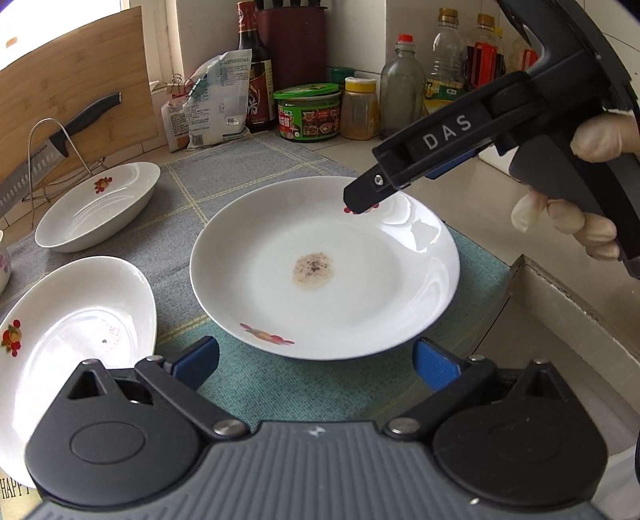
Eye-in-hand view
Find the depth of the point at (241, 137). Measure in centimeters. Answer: 44cm
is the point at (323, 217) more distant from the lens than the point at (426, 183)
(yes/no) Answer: no
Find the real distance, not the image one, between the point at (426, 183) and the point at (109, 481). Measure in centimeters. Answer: 37cm
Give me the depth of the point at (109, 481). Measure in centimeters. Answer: 3cm
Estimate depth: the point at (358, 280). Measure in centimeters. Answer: 21cm
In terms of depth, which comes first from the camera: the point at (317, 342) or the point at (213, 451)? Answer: the point at (213, 451)
